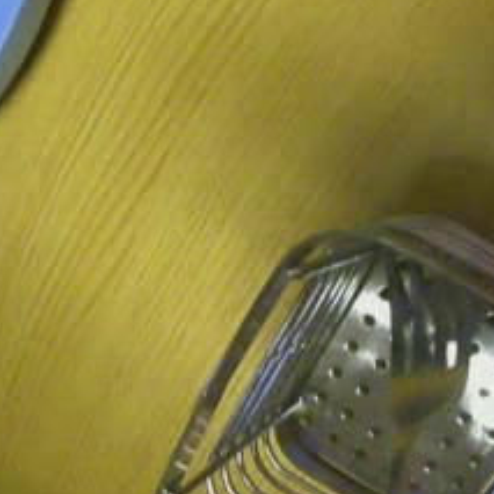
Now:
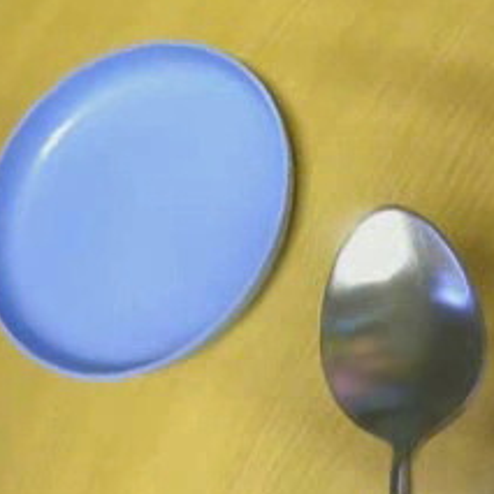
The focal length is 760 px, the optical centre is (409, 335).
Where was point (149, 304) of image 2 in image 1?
out of view
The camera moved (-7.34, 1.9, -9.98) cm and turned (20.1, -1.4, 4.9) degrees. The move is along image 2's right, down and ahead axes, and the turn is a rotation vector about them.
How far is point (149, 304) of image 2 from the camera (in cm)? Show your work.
Same point in image 1: out of view, so can't triangulate
Estimated depth ~ 39.1 cm
